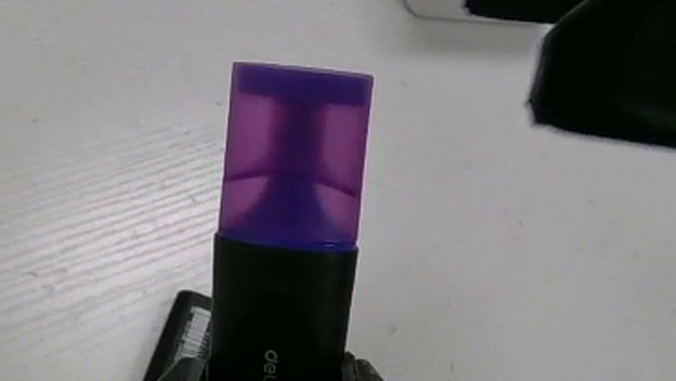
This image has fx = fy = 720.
The camera sees the purple cap at a depth of 12.6 centimeters.
Measured across, the purple cap comes to 2.5 centimeters.
